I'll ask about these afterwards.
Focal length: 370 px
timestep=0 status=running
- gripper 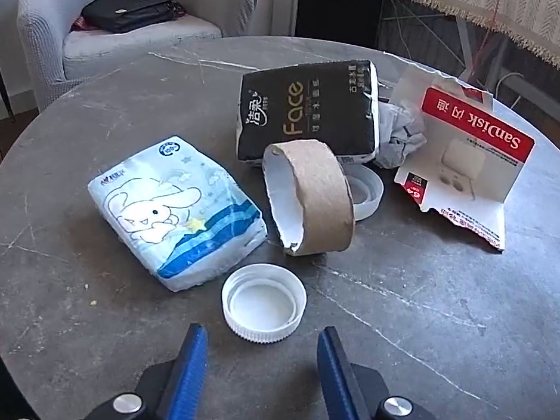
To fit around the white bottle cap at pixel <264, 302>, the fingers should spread 3.2 cm.
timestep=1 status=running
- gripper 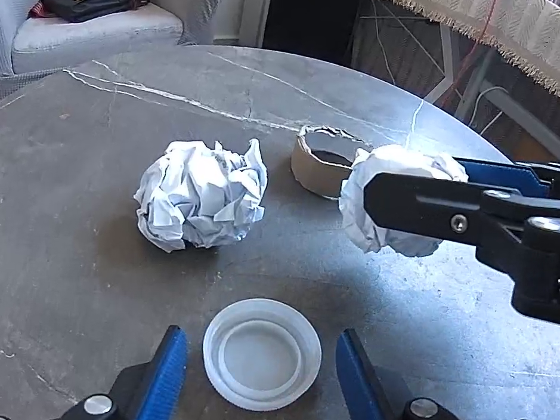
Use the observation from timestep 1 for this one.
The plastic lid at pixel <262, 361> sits 12.4 cm from the camera.
